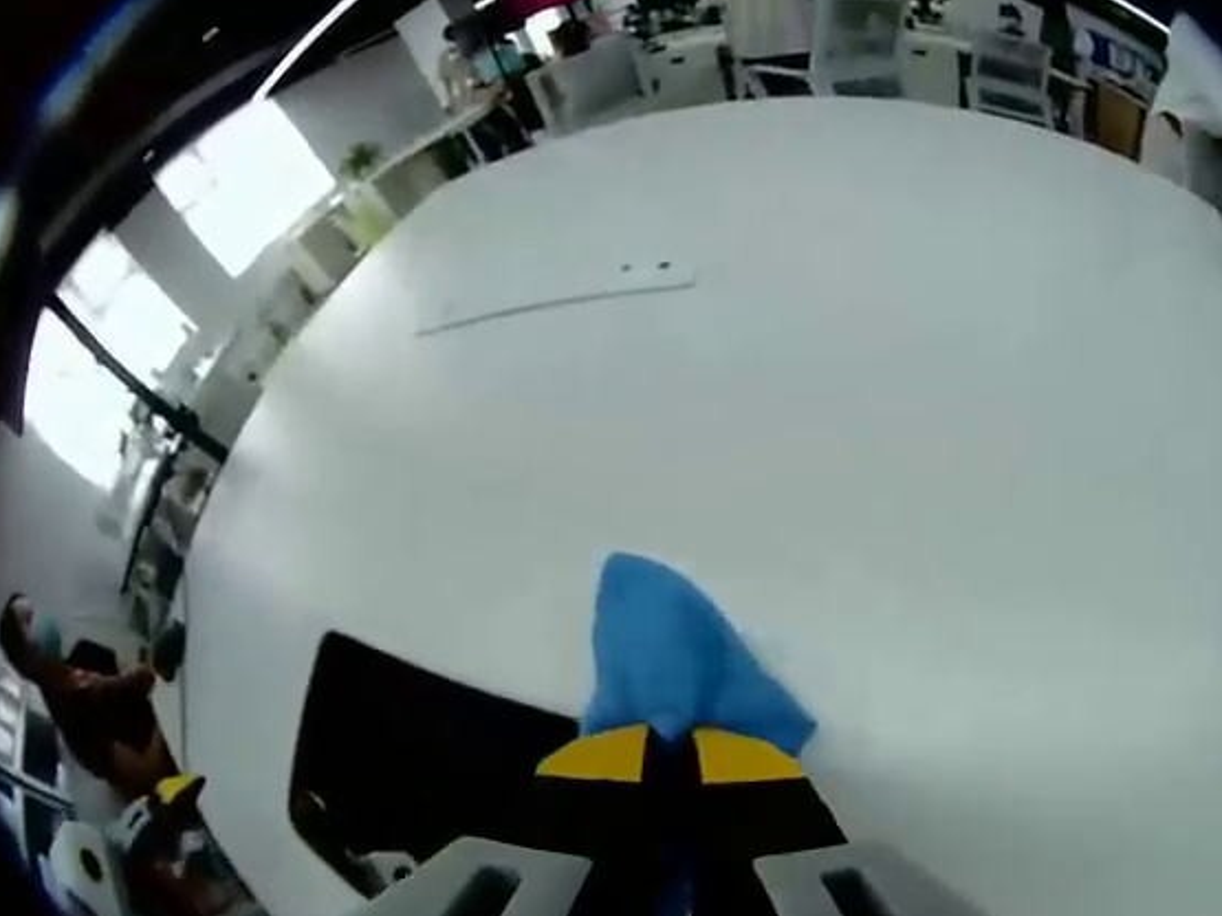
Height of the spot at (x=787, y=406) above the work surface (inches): 0
